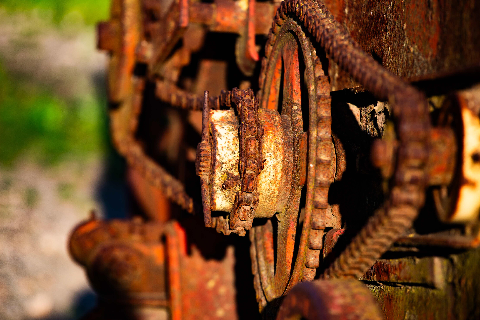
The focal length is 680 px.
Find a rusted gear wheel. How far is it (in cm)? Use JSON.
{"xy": [300, 105], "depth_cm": 74.0}
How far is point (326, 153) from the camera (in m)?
0.644
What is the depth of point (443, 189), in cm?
58.6
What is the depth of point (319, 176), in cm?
64.3
